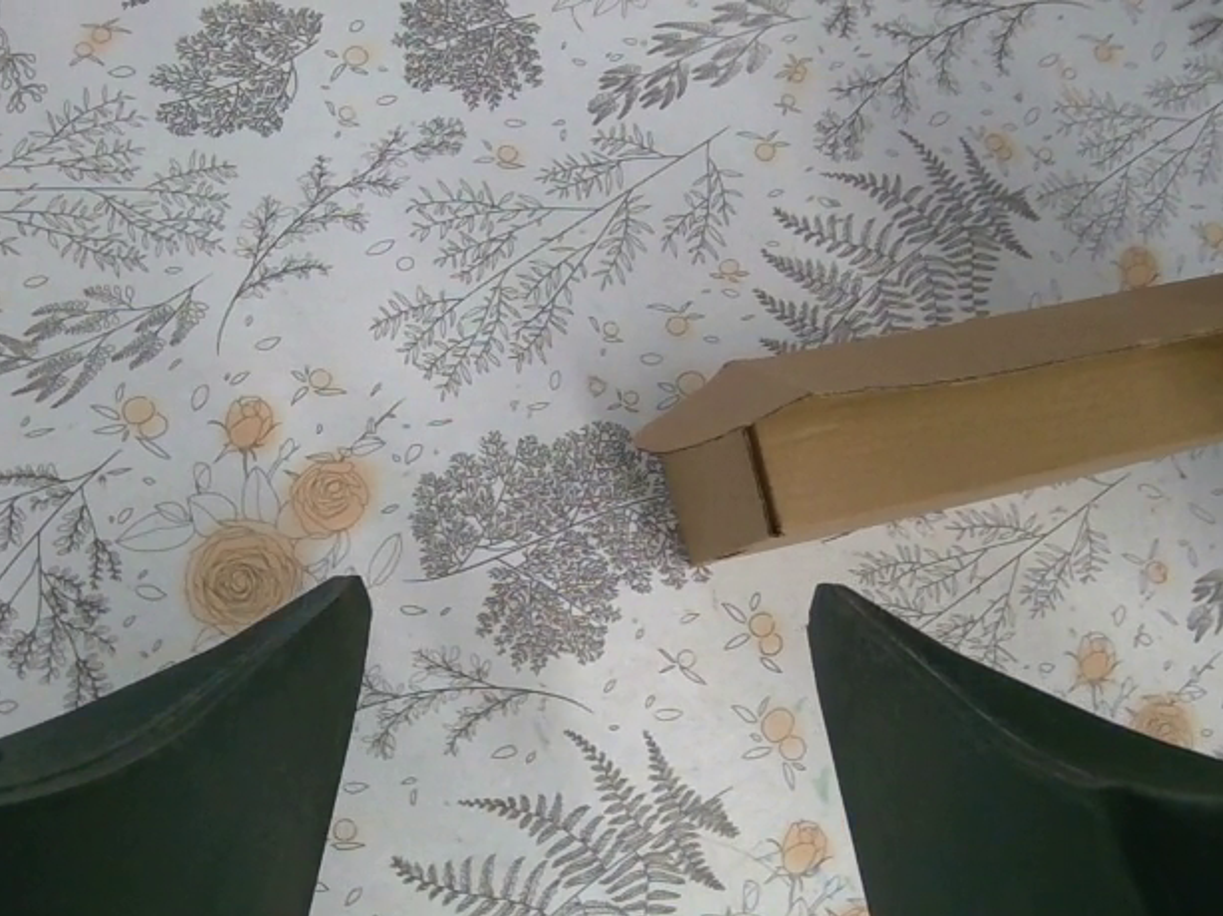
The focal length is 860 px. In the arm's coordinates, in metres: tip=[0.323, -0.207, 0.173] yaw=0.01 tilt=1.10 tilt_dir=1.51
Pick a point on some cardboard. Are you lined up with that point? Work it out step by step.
Cardboard: pixel (833, 439)
Going straight down, the gripper lands at: (532, 639)
Gap right in the picture ≈ 0.076 m
Gap up in the picture ≈ 0.051 m
Picture right, in the arm's axes = (cos(yaw), sin(yaw)) = (cos(0.01), sin(0.01)) = (1.000, 0.010)
Picture up, in the arm's axes = (-sin(yaw), cos(yaw)) = (-0.010, 1.000)
Move = gap right * picture right + gap up * picture up = 0.076 * (1.000, 0.010) + 0.051 * (-0.010, 1.000) = (0.075, 0.052) m
Goal = tip + move = (0.323, -0.207) + (0.075, 0.052) = (0.398, -0.155) m
Length of the move = sqrt(0.075^2 + 0.052^2) = 0.091 m
Lined up (within 0.02 m)? 0.091 >= 0.02, so no
